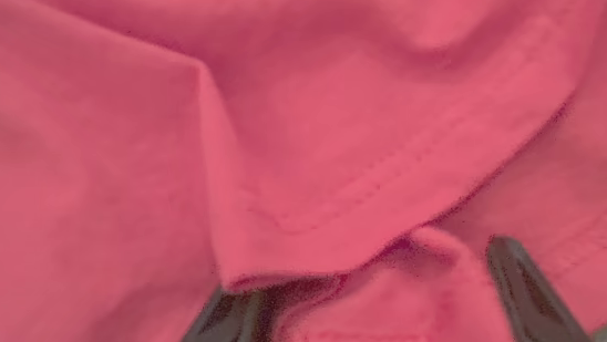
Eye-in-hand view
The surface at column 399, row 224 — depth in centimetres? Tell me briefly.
Roughly 9.3 centimeters from the viewpoint.

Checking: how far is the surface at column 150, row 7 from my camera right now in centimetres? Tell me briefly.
Roughly 11.1 centimeters from the viewpoint.

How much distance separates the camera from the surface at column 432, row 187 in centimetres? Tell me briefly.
Looks like 9.4 centimeters.

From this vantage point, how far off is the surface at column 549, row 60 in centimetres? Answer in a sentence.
It's roughly 9.6 centimeters from the lens.

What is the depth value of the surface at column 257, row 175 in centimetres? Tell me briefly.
Depth: 10.4 centimeters.

